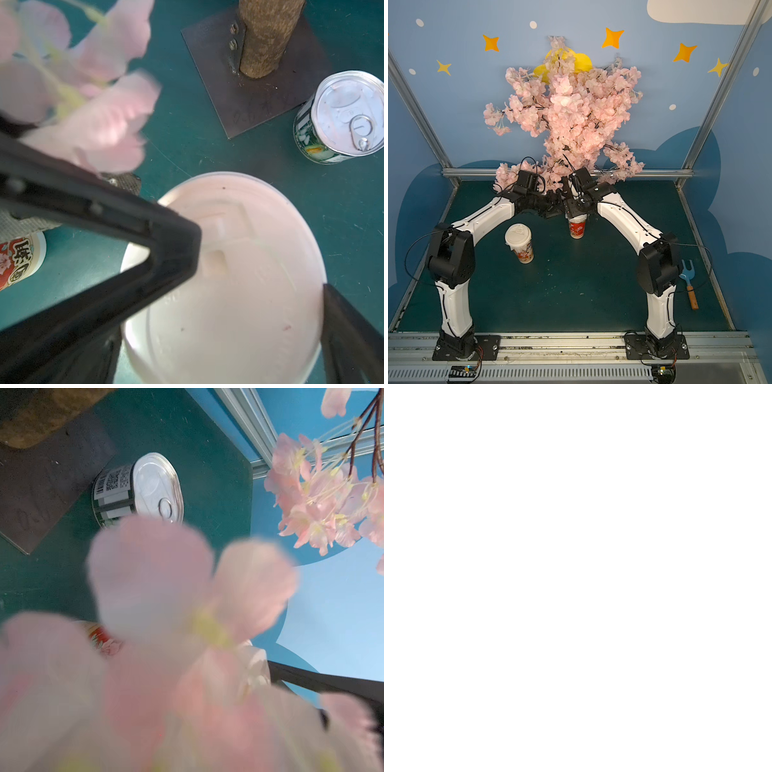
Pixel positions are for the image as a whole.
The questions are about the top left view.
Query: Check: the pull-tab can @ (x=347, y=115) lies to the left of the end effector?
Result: No
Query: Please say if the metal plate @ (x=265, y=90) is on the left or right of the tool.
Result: right
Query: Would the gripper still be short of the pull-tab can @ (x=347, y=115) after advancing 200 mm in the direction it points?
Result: No
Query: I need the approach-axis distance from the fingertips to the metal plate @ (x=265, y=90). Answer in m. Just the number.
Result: 0.234
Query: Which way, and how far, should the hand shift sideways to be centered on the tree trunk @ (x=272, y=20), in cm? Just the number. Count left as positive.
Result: -4.5
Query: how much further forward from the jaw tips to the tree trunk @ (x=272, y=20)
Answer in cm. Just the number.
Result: 16.1
